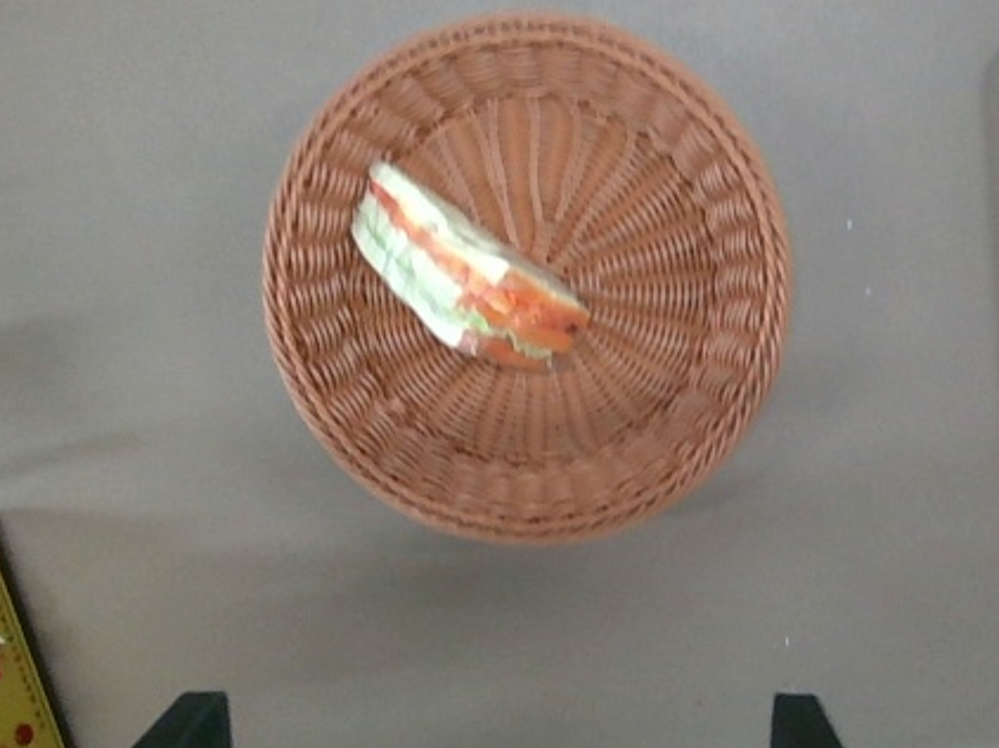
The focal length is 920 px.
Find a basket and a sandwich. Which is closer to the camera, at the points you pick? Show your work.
Basket: at (524, 439), depth ≈ 57.4 cm
Sandwich: at (465, 266), depth ≈ 47.9 cm
Comparison: 47.9 < 57.4
Answer: sandwich
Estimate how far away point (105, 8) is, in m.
0.530
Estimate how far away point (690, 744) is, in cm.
63.5
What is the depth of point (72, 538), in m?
0.603
